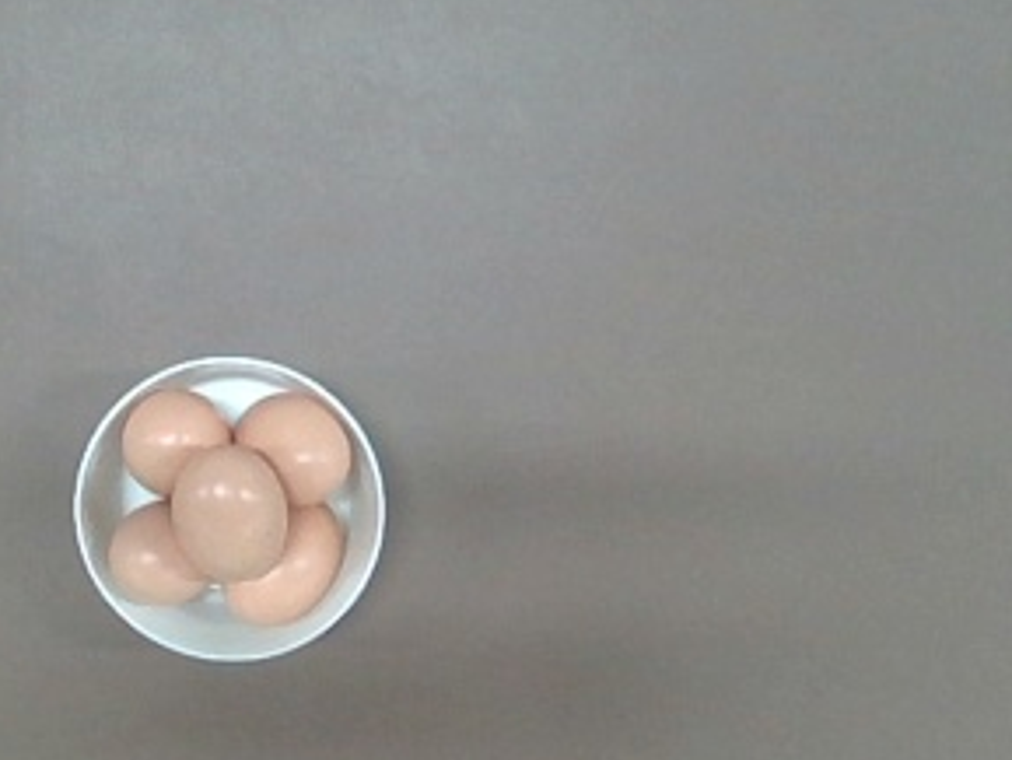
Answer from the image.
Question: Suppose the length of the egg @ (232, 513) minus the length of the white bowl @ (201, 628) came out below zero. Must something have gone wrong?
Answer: No

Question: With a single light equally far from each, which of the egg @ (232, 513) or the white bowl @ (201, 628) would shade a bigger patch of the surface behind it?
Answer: The white bowl

